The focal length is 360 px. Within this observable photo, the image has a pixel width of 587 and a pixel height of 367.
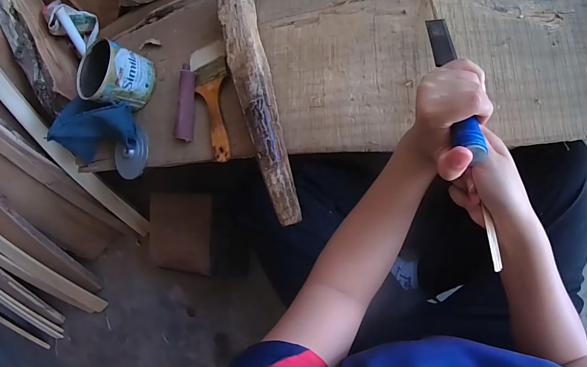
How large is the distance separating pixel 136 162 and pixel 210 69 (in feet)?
0.694

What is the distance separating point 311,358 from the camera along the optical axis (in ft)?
0.944

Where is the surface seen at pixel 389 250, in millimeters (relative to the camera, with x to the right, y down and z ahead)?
(104, 75, 383)

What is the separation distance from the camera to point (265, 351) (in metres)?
0.292

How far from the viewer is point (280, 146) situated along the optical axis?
46.0 centimetres

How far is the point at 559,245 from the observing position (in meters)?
0.393

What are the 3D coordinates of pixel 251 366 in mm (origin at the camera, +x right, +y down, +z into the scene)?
(-41, 147, 263)

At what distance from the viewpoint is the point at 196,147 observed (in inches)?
21.65

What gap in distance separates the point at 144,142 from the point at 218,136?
0.540 feet

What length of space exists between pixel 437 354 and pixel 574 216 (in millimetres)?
300

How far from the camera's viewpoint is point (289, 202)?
1.484 feet

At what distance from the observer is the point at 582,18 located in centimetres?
33.2

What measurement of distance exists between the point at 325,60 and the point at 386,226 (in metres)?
0.246

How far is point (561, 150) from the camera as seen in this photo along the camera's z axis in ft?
1.351

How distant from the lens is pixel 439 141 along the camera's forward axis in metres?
0.293

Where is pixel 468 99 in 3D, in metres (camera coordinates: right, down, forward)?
(0.138, -0.067, 0.255)
